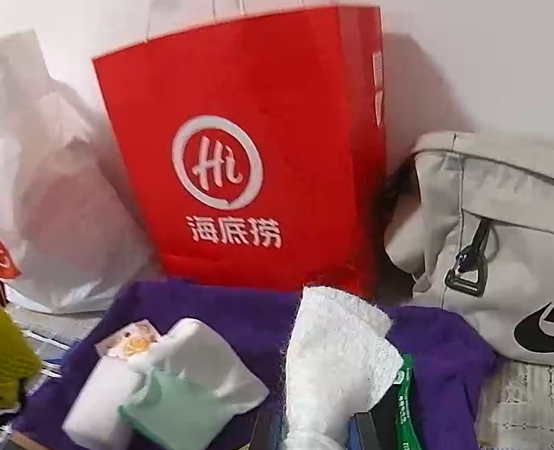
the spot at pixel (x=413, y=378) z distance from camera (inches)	11
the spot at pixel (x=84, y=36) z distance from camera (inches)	18
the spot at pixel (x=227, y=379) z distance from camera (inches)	11
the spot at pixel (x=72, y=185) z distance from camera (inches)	16
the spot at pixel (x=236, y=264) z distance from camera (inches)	15
